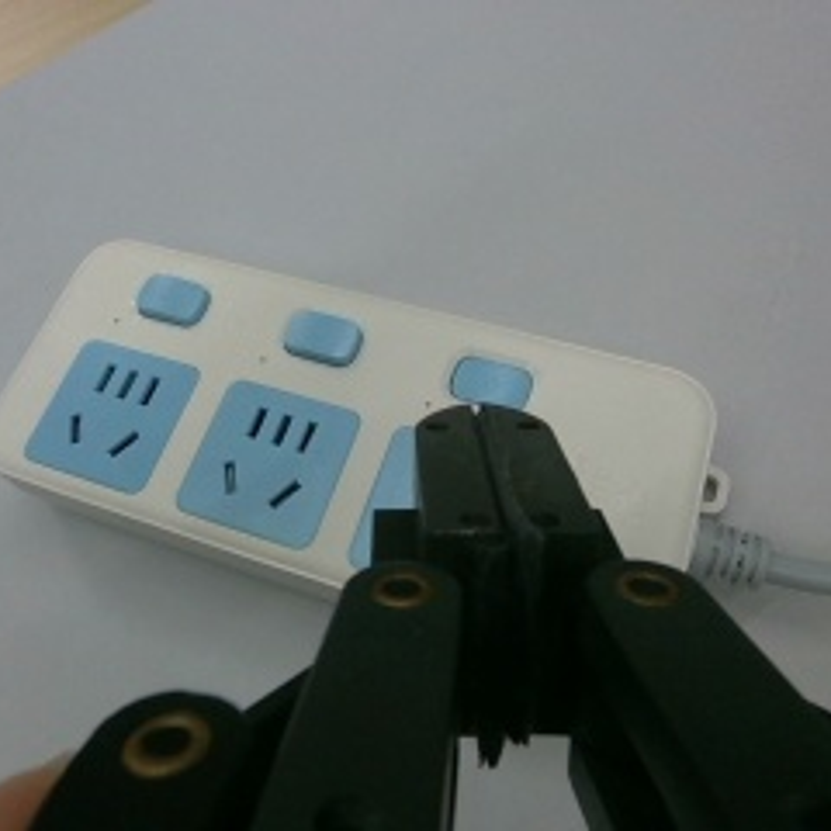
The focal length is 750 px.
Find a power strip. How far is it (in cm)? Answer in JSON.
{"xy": [223, 389], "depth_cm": 18.2}
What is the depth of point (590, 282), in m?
0.22
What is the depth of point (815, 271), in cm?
21.5
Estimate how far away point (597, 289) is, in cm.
21.9
